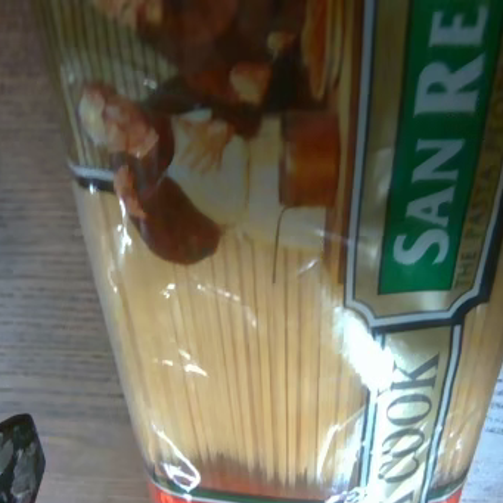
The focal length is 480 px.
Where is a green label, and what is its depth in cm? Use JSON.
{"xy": [455, 28], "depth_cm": 6.1}
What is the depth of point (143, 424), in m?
0.11
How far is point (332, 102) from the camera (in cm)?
6.5
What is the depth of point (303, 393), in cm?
9.3
